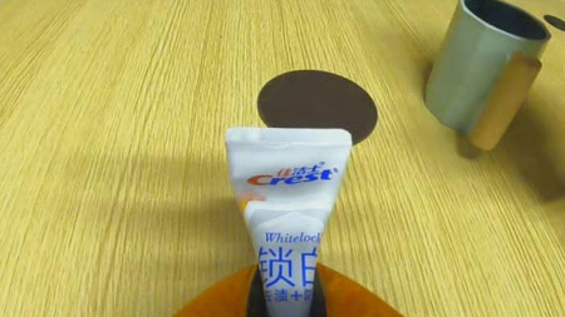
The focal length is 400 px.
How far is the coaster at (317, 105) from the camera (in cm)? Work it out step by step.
Real span ≈ 9.7 cm
Opposite edges: (260, 92), (378, 114)
Span in the image = √((378 - 260)² + (114 - 92)²) = 120 px
Depth = focal length × real span / span in the image = 400 × 9.7 / 120 = 32.3 cm
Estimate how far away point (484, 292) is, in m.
0.195
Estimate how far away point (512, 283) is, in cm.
19.8
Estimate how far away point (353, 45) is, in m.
0.398
